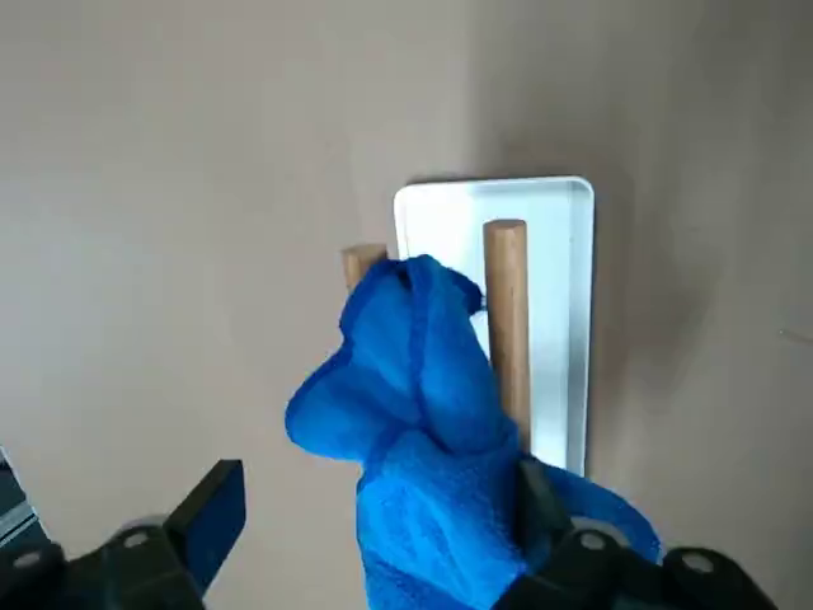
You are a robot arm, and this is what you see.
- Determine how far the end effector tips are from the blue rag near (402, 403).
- about 1.2 in
